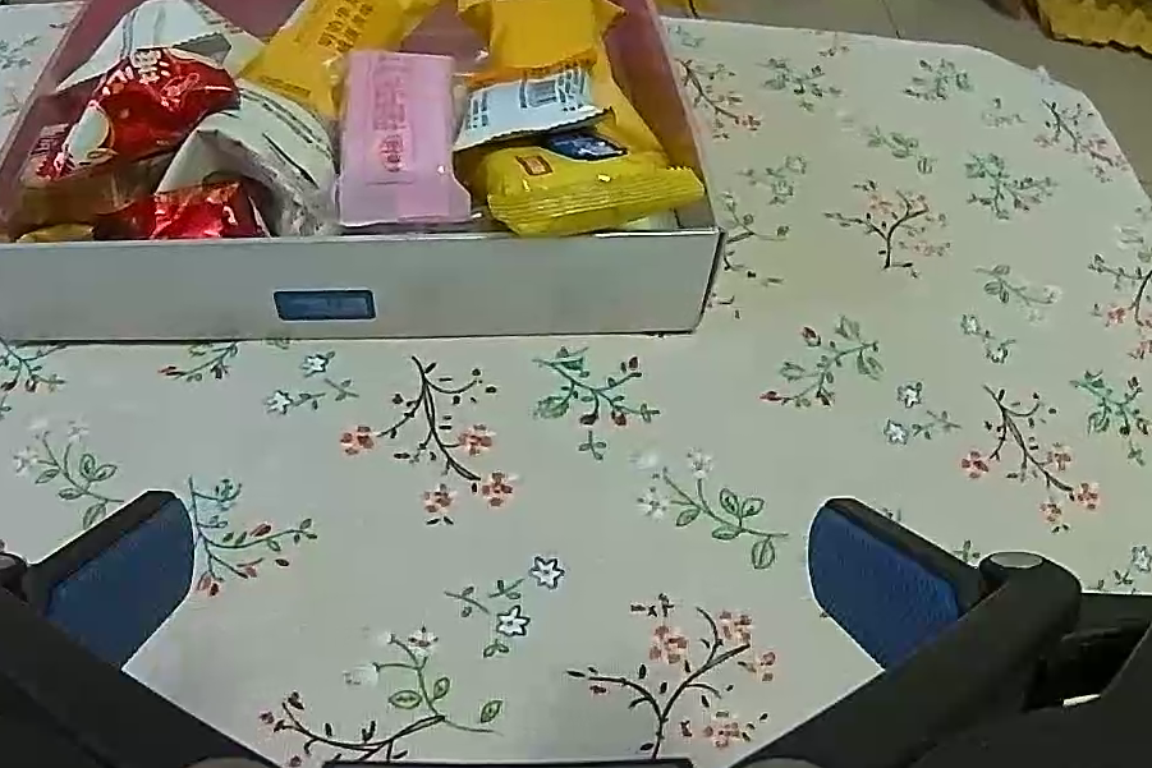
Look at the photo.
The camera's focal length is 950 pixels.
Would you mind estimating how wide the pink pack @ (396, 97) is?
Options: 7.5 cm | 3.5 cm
3.5 cm

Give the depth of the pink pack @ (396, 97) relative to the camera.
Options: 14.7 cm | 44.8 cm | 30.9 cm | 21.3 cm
30.9 cm

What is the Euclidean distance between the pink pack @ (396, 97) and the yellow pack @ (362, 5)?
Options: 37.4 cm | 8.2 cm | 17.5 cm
8.2 cm

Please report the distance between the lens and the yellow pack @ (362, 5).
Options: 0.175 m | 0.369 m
0.369 m

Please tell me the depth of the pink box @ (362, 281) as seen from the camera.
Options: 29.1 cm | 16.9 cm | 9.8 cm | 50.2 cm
29.1 cm

